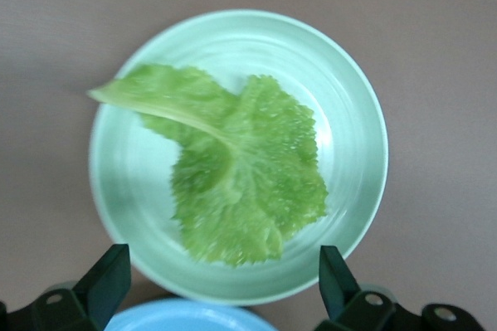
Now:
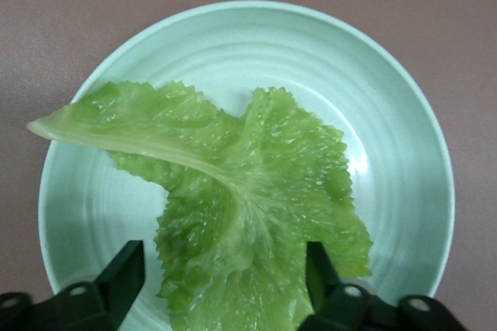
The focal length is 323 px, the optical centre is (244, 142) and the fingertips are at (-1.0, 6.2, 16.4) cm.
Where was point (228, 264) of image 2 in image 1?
[223, 200]
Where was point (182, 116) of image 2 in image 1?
[196, 92]
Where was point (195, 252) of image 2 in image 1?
[199, 190]
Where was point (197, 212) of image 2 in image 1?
[202, 163]
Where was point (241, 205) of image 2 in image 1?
[235, 159]
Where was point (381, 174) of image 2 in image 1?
[339, 145]
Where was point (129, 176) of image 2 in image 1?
[154, 133]
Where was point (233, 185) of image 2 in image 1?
[230, 144]
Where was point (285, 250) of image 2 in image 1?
[265, 194]
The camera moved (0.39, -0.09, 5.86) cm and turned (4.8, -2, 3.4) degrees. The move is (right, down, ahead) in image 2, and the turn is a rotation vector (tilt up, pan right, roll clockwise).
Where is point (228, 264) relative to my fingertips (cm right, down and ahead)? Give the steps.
In image 1: (223, 200)
Lens distortion: small
Without the rotation = (223, 200) rotated by (-4.8, 2, -3.4) degrees = (238, 229)
Parallax in y = 229 - 264 = -35 px
Pixels from centre = 229 - 142 = 87 px
Depth = (focal length × move down - pixels from centre × move ahead) / parallax = (323 × (-0.09) - 87 × 5.86) / (-35) = (-29.07 - 509.82) / (-35) = -538.89 / (-35) = 15.4 cm
Right of the camera = (x - centre x) × depth / focal length = (228 - 244) × 15.4 / 323 = -0.8 cm
Down from the camera = (y - centre y) × depth / focal length = (264 - 142) × 15.4 / 323 = 5.8 cm
Offset = (right, down, depth) - fingertips = (-0.8, 5.8, 15.4) - (-1.0, 6.2, 16.4) = (0.2, -0.4, -1.0) cm
Would the fingertips close on that exact spot? yes
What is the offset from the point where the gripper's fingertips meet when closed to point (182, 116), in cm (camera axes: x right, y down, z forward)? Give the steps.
In image 1: (196, 92)
Lens distortion: small
Without the rotation = (196, 92) rotated by (-4.8, 2, -3.4) degrees = (206, 122)
Parallax in x = 206 - 182 = 24 px
Pixels from centre = 206 - 244 = -38 px
Depth = (focal length × move right - pixels from centre × move ahead) / parallax = (323 × 0.39 - (-38) × 5.86) / 24 = (125.97 - (-222.68)) / 24 = 348.65 / 24 = 14.5 cm
Right of the camera = (x - centre x) × depth / focal length = (182 - 244) × 14.5 / 323 = -2.8 cm
Down from the camera = (y - centre y) × depth / focal length = (116 - 142) × 14.5 / 323 = -1.2 cm
Offset = (right, down, depth) - fingertips = (-2.8, -1.2, 14.5) - (-1.0, 6.2, 16.4) = (-1.8, -7.4, -1.9) cm
Would the fingertips close on that exact spot? no
